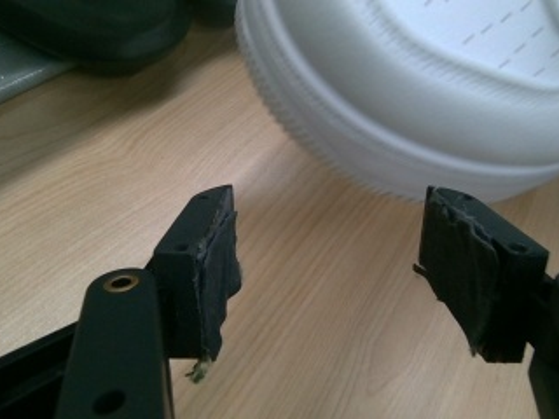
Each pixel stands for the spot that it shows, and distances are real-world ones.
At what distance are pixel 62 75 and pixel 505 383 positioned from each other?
1.011ft

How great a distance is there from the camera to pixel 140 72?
0.23 meters

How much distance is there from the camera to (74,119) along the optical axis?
0.671 ft

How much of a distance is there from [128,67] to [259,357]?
163 mm

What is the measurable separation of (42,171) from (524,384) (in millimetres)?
290

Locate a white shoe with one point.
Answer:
(446, 96)

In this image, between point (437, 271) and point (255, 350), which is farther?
point (255, 350)

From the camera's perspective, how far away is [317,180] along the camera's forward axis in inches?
9.30

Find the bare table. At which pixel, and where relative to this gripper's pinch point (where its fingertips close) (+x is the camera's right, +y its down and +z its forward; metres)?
[79,175], offset (-0.113, -0.019, 0.081)

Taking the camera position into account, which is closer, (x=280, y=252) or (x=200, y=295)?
(x=200, y=295)

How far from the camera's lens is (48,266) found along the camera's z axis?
0.558 feet

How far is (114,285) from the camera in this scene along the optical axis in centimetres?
7.0

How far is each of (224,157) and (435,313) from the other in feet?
0.51

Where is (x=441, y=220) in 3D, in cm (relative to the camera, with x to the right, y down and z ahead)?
(4.0, 0.3, 9.3)

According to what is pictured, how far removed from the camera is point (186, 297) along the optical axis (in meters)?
0.07

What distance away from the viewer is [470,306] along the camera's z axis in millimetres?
81

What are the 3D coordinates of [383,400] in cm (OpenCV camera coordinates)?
(5.3, 9.6, 18.9)

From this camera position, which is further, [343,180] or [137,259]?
[343,180]

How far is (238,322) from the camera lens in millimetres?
184
